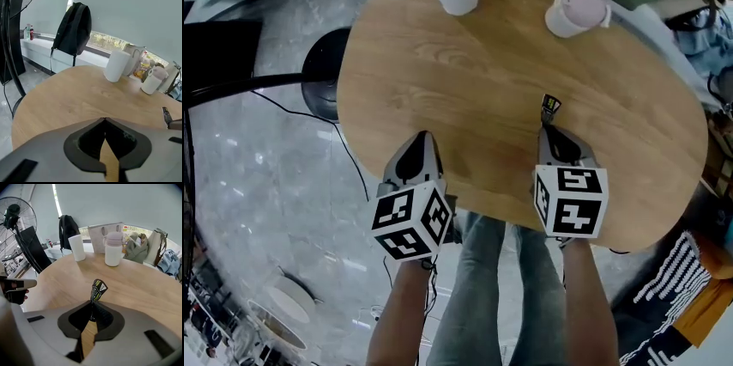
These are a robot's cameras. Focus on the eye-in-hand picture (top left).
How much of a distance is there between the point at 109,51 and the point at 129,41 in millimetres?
239

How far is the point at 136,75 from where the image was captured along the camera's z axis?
507mm

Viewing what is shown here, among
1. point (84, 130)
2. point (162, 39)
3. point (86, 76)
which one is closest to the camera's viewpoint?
point (84, 130)

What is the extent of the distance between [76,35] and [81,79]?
41.1 centimetres

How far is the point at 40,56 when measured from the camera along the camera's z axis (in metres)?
0.793

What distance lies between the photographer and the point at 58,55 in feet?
2.160

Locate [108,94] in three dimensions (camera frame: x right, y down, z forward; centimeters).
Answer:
(5.9, 1.4, 24.0)

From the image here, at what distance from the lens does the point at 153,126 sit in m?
0.162

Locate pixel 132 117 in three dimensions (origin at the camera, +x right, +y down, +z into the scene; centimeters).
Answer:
(11.7, 8.0, 18.5)

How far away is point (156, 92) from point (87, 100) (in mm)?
389

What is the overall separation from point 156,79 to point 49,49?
92.3 cm

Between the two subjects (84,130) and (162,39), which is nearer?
(84,130)

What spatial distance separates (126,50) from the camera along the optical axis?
1.017 ft

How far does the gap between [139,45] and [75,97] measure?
0.675m

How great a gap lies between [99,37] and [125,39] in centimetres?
25.8

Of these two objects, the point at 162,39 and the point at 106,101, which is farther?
the point at 162,39

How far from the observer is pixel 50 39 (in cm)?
84.5

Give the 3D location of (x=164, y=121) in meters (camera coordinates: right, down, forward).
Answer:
(0.265, 0.122, 0.176)

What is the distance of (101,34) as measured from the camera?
56.2 centimetres

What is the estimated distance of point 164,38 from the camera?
1.041ft

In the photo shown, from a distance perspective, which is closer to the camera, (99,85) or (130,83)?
(99,85)

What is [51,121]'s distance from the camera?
15.1cm

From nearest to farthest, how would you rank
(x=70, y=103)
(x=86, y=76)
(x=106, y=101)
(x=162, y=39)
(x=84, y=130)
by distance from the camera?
(x=84, y=130) → (x=70, y=103) → (x=106, y=101) → (x=86, y=76) → (x=162, y=39)
